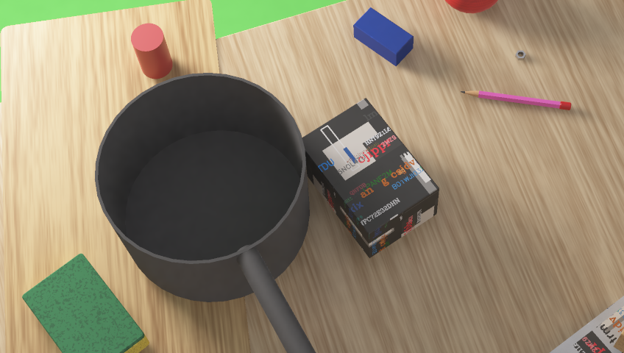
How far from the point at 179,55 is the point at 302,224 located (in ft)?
0.87

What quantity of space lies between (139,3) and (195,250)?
128.9 centimetres

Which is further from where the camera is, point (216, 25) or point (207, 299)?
point (216, 25)

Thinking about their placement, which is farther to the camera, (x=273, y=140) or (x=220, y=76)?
(x=273, y=140)

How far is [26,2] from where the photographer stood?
7.793 ft

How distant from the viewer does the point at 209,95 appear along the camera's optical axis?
1158 mm

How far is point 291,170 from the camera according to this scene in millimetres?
1199

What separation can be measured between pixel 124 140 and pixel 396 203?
0.28 m

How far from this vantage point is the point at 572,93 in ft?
4.02

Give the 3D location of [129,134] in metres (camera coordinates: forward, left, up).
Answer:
(1.145, 0.182, 0.042)

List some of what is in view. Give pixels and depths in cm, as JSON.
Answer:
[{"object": "pencil", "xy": [520, 99], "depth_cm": 121.6}, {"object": "box", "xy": [369, 177], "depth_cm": 112.4}]

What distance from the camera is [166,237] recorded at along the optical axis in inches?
46.24

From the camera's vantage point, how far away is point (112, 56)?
1276 millimetres

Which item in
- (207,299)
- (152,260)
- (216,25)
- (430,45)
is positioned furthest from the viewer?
(216,25)

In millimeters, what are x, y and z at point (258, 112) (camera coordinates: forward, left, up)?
(1161, 54, 65)

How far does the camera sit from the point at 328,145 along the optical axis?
1.14 meters

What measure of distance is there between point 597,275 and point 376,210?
9.08 inches

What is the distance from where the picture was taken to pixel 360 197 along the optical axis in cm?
111.6
